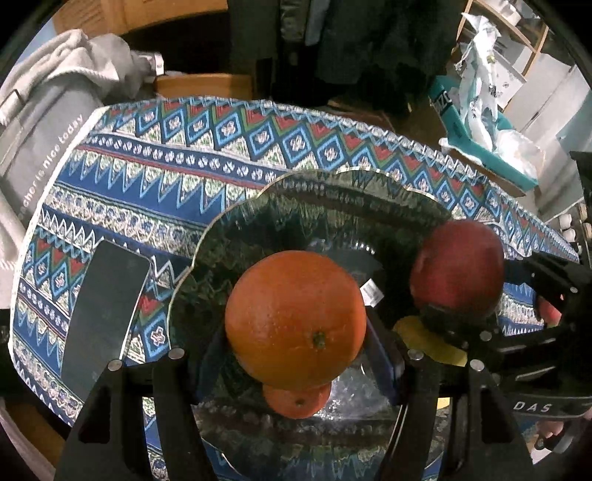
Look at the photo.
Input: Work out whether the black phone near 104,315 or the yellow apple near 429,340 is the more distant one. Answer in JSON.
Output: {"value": "black phone"}
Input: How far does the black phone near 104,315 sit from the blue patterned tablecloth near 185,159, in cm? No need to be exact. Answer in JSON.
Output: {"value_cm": 17}
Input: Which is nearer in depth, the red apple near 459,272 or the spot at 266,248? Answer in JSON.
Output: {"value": "red apple near 459,272"}
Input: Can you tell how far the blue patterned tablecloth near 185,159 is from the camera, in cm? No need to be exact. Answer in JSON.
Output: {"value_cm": 19}
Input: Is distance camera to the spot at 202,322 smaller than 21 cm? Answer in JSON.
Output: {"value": true}
